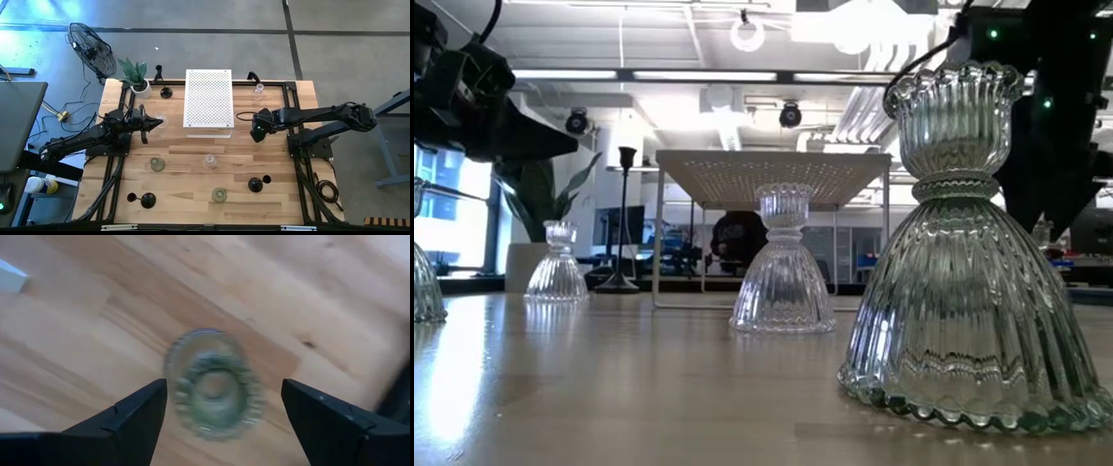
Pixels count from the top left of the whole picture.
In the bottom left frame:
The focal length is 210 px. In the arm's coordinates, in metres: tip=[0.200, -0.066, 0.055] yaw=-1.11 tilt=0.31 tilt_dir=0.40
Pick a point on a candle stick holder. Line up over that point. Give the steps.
Candle stick holder: pixel (215, 384)
Going straight down, the gripper lands at: (218, 368)
Error right in the picture: about -0.004 m
Error up in the picture: about -0.014 m
Picture right, in the arm's axes = (cos(yaw), sin(yaw)) = (cos(-1.11), sin(-1.11)) = (0.445, -0.896)
Picture up, in the arm's axes = (-sin(yaw), cos(yaw)) = (0.896, 0.445)
Move = error right * picture right + error up * picture up = -0.004 * (0.445, -0.896) + (-0.014) * (0.896, 0.445) = (-0.014, -0.003) m
Goal = tip + move = (0.200, -0.066) + (-0.014, -0.003) = (0.186, -0.069) m
Length of the move = sqrt((-0.014)^2 + (-0.003)^2) = 0.014 m
Lined up already (within 0.02 m)? 0.014 < 0.02, so yes
